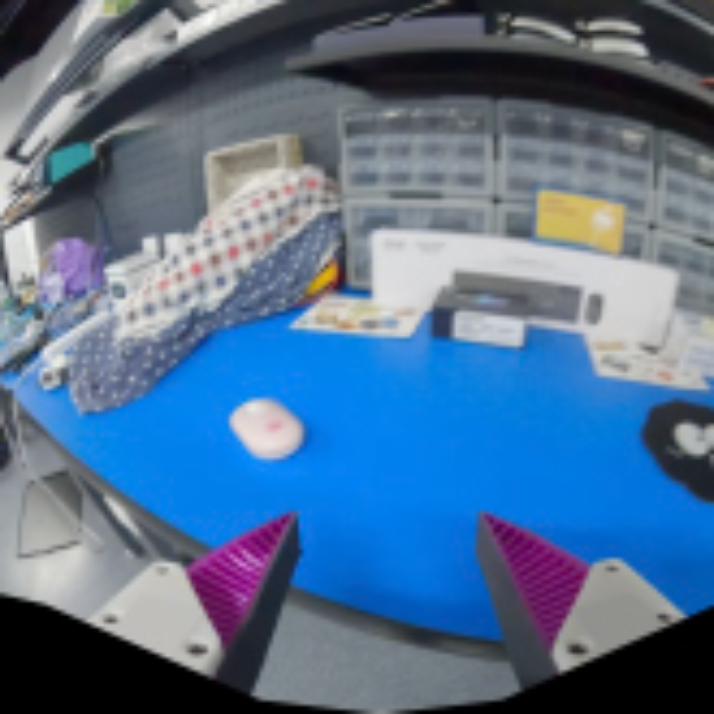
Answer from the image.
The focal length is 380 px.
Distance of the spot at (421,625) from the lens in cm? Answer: 20.2
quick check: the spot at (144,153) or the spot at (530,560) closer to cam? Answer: spot at (530,560)
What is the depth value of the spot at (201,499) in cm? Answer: 31.4
